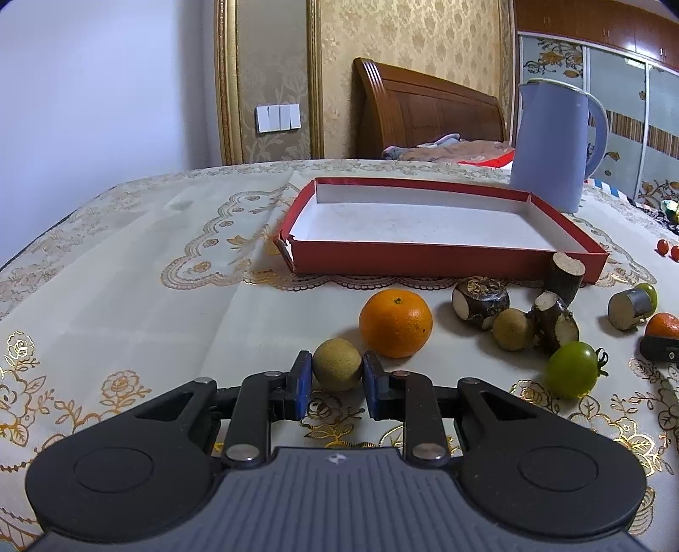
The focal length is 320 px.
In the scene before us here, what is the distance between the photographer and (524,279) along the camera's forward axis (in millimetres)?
250

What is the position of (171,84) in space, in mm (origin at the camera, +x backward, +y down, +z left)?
(-719, -591, 492)

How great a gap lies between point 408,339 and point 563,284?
15.5 cm

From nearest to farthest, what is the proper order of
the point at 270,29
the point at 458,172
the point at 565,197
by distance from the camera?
the point at 565,197
the point at 458,172
the point at 270,29

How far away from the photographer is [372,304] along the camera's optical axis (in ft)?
0.591

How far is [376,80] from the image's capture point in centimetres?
113.1

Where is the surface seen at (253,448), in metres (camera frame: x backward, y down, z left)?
(-0.062, 0.037, 0.018)

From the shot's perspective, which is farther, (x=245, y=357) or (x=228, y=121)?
(x=228, y=121)

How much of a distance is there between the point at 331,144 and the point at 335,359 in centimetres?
120.3

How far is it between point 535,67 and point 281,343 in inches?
157.35

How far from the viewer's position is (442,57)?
1.505m

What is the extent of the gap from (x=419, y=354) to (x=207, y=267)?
201 mm

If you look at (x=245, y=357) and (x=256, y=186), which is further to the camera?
(x=256, y=186)

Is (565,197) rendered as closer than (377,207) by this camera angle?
No

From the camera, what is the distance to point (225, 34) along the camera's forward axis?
0.676 metres

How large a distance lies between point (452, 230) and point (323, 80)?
1023 mm

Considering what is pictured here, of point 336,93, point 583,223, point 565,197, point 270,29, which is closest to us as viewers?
point 583,223

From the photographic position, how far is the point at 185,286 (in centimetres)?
24.9

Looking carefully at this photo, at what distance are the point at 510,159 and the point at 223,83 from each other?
1.533 m

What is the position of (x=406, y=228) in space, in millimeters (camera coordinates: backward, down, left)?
(-341, -59, -77)

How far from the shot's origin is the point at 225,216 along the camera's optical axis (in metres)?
0.387

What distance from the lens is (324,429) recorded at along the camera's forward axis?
13.9 cm

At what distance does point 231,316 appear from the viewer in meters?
0.213
